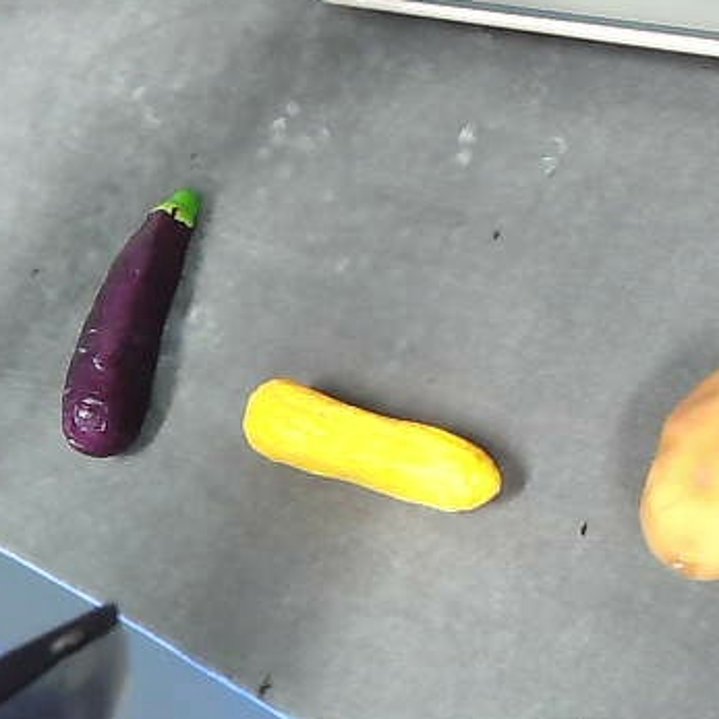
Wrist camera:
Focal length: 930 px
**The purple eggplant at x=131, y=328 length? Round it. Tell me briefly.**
It measures roughly 0.15 m.

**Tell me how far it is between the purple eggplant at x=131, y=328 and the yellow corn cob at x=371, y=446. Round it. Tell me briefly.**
Close to 0.17 m.

